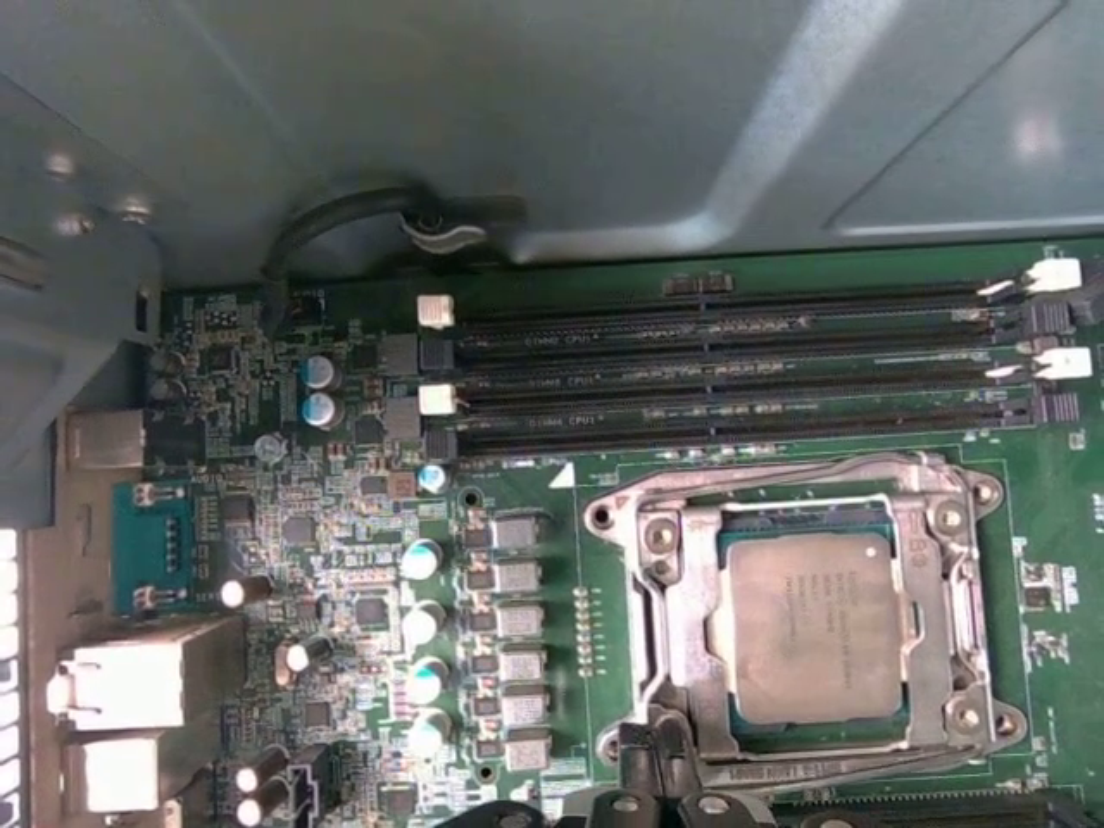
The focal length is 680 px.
Which side should I shove the cpu from, right or left, so it slides out of the frame across the more distant side edge?
right
Would the cpu be in the half of this photo touching the neighbouring image if the neighbour went on the left?
no
